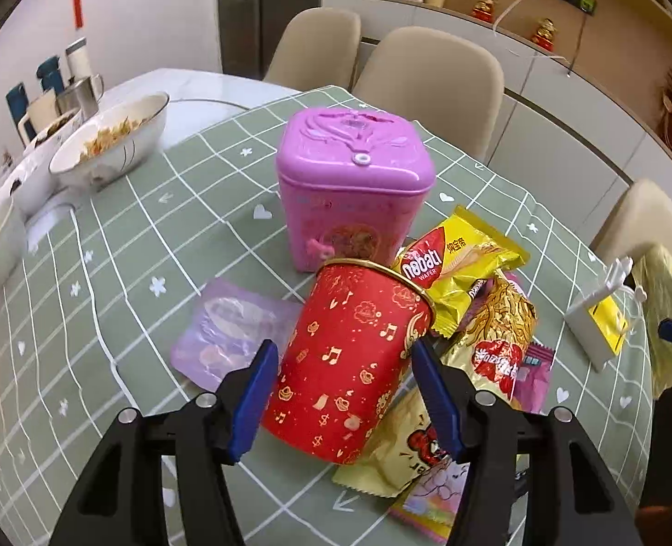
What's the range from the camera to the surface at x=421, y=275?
184 millimeters
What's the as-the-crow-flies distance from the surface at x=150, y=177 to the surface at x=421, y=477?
344 millimeters
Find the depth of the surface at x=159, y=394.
139 millimeters
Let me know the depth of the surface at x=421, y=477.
107 millimeters
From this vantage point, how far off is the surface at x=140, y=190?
233 millimeters
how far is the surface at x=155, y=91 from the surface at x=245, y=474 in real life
689 millimeters
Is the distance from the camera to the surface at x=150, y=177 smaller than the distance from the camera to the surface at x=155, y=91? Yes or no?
Yes
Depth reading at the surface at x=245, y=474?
121 millimeters
